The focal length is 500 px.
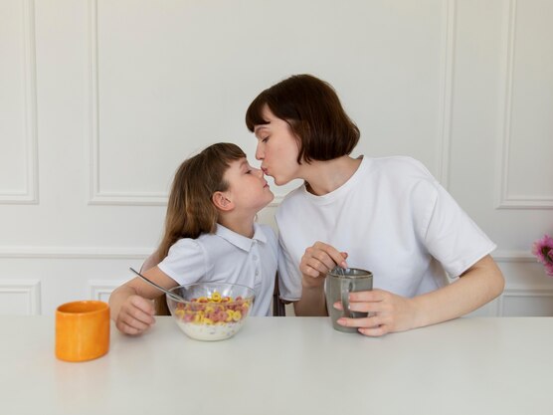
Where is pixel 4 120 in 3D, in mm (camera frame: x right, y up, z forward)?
(-1090, 347, 1960)

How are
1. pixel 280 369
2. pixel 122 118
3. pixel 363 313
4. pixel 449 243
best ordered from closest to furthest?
pixel 280 369
pixel 363 313
pixel 449 243
pixel 122 118

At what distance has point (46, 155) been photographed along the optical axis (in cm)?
198

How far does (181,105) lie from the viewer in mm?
1982

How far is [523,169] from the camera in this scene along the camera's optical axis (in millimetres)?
2084

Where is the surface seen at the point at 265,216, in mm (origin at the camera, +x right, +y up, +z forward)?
(-48, -37, 2056)

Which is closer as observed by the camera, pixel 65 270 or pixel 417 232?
pixel 417 232

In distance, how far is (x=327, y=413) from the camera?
63cm

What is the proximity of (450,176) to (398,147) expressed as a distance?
0.25 m

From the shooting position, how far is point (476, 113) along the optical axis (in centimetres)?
205

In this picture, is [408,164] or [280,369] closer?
[280,369]

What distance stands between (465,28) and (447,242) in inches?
46.1

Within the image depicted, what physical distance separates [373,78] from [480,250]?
40.6 inches

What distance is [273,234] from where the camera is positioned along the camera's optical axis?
1.54 meters

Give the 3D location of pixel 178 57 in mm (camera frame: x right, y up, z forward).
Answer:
(-389, 596, 1959)

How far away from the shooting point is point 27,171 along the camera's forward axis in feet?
6.48

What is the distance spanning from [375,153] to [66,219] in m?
1.29

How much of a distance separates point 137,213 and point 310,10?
1.07 meters

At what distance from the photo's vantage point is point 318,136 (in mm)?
1315

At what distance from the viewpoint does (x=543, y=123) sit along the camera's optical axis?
81.2 inches

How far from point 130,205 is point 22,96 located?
0.61m

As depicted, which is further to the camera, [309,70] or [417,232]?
[309,70]

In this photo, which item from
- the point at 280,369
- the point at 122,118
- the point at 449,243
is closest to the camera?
the point at 280,369
